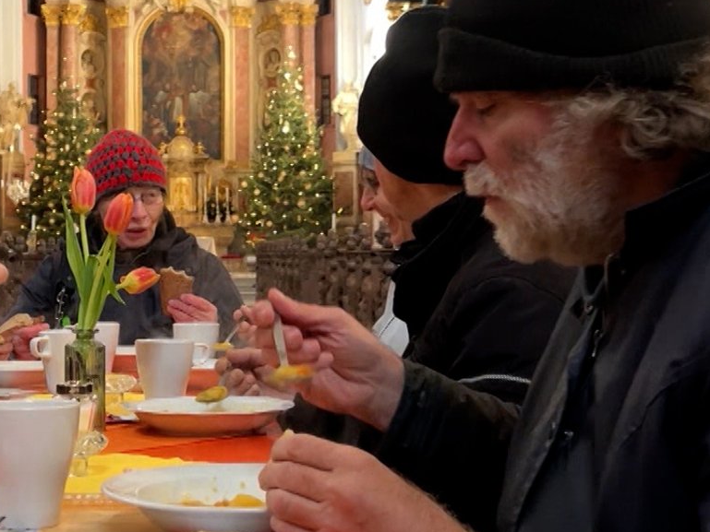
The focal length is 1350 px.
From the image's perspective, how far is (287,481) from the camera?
4.17 ft

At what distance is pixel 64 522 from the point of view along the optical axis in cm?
152

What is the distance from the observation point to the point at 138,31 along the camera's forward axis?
80.1ft

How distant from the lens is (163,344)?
2.44 metres

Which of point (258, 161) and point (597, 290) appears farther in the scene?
point (258, 161)

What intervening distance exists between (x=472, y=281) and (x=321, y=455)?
799 mm

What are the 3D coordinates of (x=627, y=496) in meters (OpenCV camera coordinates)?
(0.24, 0.20, 1.22)

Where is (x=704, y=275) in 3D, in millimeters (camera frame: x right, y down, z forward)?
(304, 6, 1219)

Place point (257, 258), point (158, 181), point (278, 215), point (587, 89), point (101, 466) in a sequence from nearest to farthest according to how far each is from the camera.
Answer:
point (587, 89) → point (101, 466) → point (158, 181) → point (257, 258) → point (278, 215)

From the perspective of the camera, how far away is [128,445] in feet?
7.03

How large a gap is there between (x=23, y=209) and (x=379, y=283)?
14.5 metres

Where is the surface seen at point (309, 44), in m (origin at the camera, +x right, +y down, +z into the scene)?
(-0.82, -4.02, 24.28)

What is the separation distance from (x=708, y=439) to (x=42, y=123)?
2279 centimetres

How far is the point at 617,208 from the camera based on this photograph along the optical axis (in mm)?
1393

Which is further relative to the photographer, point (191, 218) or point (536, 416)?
point (191, 218)

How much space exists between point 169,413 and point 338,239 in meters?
8.72

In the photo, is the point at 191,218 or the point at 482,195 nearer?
the point at 482,195

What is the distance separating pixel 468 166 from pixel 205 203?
2291 cm

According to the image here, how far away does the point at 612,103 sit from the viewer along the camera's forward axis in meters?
1.30

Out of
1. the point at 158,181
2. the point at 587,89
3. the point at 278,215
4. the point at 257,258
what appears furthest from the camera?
the point at 278,215

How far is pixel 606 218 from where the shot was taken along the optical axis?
55.0 inches

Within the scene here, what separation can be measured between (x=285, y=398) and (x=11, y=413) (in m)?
1.04

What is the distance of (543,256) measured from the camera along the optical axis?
4.73 feet
